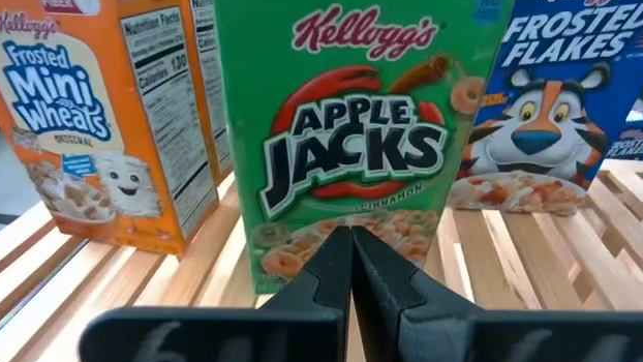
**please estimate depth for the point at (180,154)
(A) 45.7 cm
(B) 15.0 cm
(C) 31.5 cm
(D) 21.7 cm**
B

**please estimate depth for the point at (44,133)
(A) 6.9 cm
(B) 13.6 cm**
B

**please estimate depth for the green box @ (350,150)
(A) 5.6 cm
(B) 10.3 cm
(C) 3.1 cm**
B

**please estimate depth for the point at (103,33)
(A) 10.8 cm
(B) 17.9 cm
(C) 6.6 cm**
A

